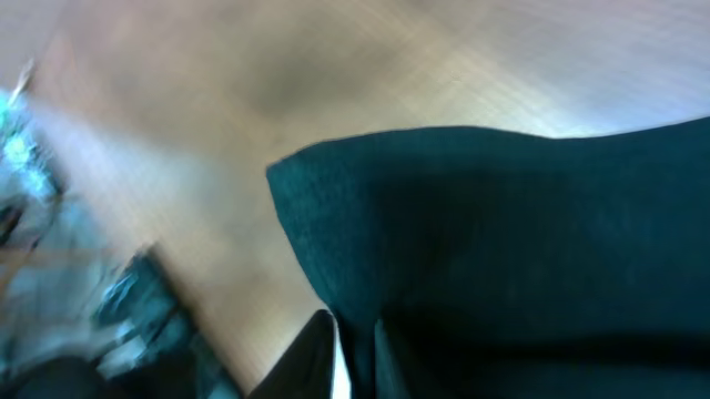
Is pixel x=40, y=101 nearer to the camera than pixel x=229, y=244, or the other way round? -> pixel x=229, y=244
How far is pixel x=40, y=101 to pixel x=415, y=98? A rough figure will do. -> approximately 24 inches
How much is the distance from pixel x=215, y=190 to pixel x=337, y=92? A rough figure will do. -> approximately 7 inches
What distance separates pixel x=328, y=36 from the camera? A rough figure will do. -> approximately 13 inches
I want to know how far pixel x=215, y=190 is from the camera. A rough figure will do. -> approximately 15 inches
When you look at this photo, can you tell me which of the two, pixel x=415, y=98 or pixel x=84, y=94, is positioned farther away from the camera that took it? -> pixel x=84, y=94
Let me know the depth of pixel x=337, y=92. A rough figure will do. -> approximately 13 inches
